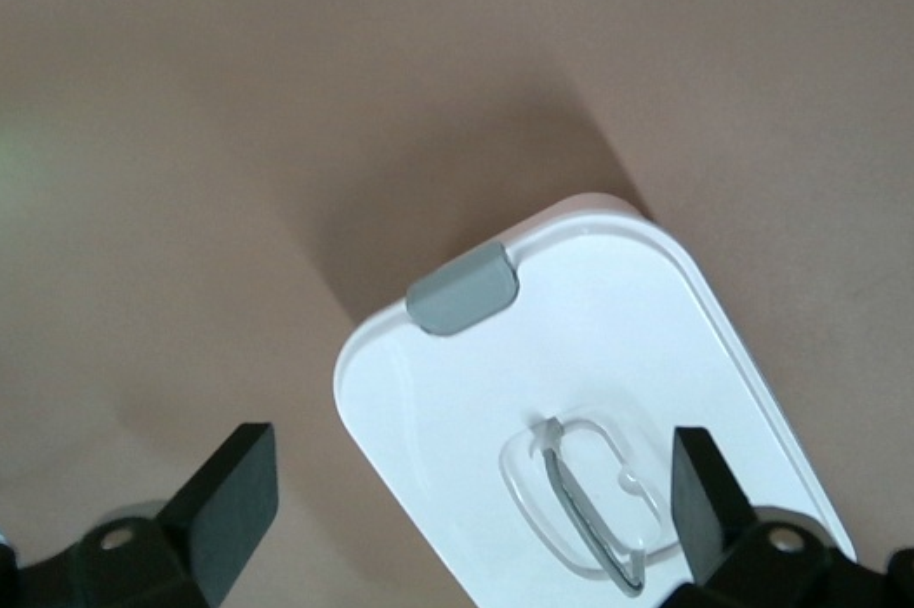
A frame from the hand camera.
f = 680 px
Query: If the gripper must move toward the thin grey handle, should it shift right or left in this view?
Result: Right.
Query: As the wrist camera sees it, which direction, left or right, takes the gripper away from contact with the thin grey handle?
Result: Left.
